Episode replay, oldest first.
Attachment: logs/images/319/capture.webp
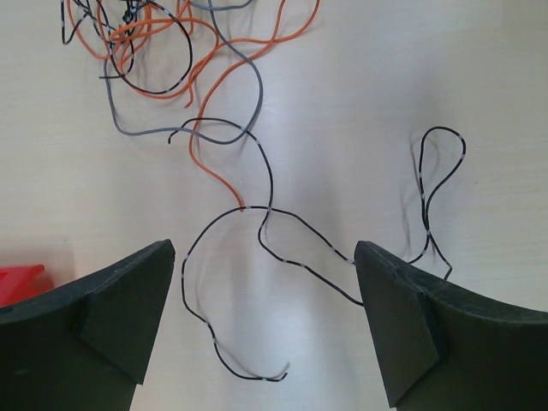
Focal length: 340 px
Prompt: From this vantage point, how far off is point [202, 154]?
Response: 8.9 inches.

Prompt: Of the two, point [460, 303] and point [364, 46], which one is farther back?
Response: Point [364, 46].

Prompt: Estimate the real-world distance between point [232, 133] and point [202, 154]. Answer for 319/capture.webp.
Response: 1.0 inches.

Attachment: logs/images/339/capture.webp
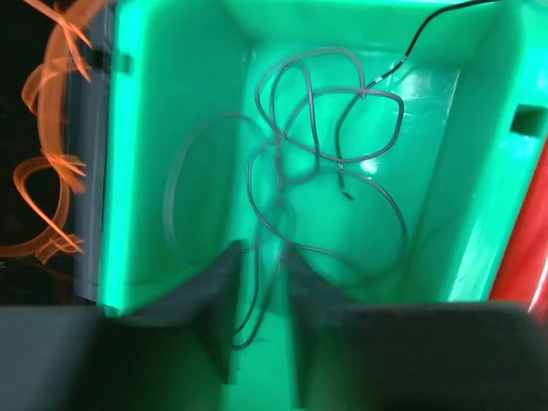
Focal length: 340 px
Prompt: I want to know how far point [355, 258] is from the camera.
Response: 6.3 inches.

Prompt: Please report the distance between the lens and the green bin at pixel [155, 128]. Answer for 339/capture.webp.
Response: 4.7 inches.

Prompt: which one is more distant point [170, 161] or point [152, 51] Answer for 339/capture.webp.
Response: Point [170, 161].

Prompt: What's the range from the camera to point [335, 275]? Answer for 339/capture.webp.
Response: 3.9 inches.

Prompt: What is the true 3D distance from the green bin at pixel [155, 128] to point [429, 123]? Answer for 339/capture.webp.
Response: 4.3 inches.

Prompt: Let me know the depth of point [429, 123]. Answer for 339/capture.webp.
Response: 5.5 inches.

